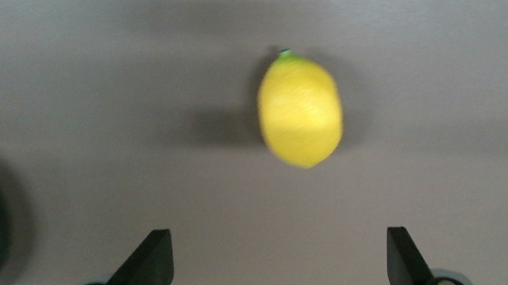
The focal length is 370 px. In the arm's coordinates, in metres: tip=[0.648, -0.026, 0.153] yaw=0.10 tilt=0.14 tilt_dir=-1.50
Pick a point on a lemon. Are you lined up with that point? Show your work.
Lemon: at (299, 109)
Going straight down, the gripper lands at: (288, 143)
Offset right in the picture ≈ 0.009 m
Offset up in the picture ≈ 0.026 m
Picture right, in the arm's axes = (cos(yaw), sin(yaw)) = (cos(0.10), sin(0.10)) = (0.995, 0.100)
Picture up, in the arm's axes = (-sin(yaw), cos(yaw)) = (-0.100, 0.995)
Move = offset right * picture right + offset up * picture up = 0.009 * (0.995, 0.100) + 0.026 * (-0.100, 0.995) = (0.006, 0.027) m
New position = tip + move = (0.648, -0.026) + (0.006, 0.027) = (0.654, 0.001) m
Distance to move = sqrt(0.006^2 + 0.027^2) = 0.028 m
Lined up (within 0.02 m)? 0.028 >= 0.02, so no
